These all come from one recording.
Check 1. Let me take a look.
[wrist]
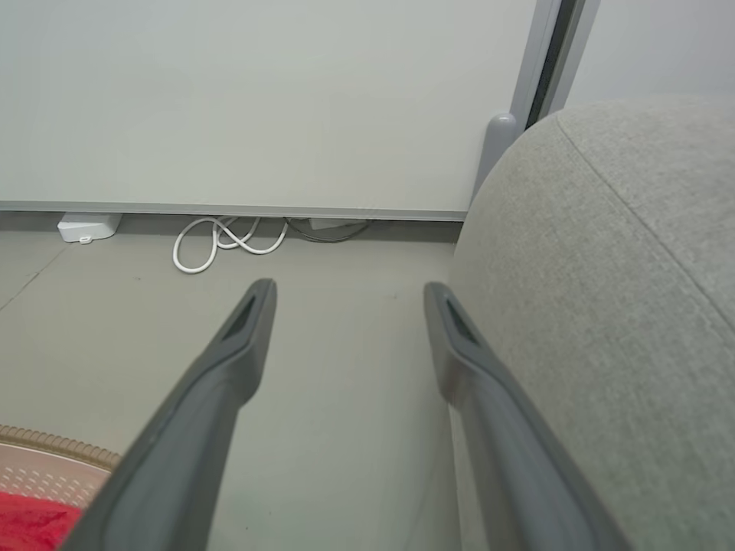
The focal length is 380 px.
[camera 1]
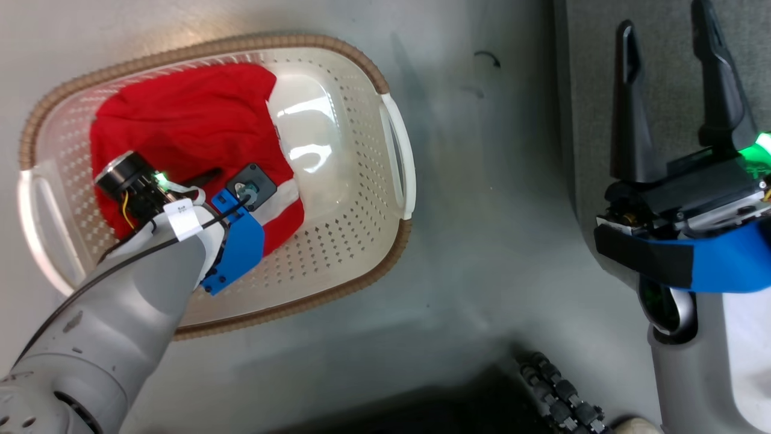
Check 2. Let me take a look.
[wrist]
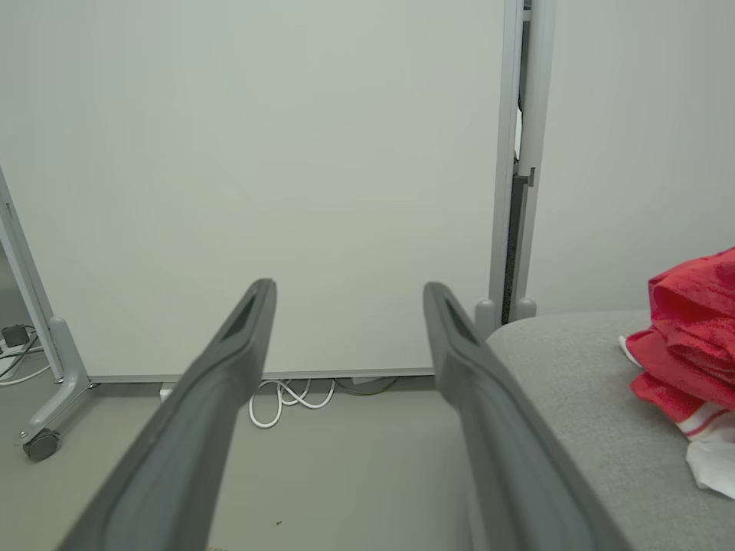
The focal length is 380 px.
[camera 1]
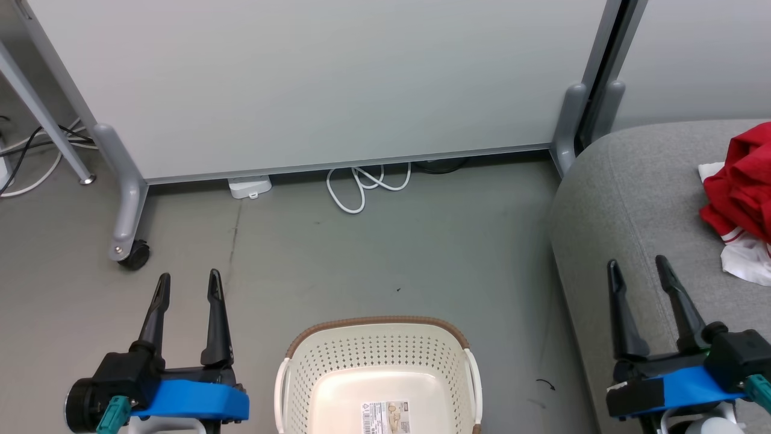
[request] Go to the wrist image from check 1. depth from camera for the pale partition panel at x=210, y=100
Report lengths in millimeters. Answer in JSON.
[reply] {"answer_mm": 517}
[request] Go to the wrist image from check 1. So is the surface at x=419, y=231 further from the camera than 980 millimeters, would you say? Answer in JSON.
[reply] {"answer": false}
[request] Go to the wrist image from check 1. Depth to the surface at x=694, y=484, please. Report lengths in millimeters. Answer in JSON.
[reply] {"answer_mm": 99}
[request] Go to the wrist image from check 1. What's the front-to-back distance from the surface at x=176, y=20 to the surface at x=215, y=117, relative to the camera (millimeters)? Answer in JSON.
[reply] {"answer_mm": 82}
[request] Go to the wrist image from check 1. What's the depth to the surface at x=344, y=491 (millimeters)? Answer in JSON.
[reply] {"answer_mm": 381}
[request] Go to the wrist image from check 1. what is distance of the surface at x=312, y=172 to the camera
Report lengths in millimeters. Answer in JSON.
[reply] {"answer_mm": 590}
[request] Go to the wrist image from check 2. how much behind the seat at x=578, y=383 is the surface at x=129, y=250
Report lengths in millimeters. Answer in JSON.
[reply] {"answer_mm": 385}
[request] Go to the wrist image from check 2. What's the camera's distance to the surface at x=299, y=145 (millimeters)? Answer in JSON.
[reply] {"answer_mm": 666}
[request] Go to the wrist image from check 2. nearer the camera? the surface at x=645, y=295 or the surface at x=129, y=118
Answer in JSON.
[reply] {"answer": "surface at x=129, y=118"}
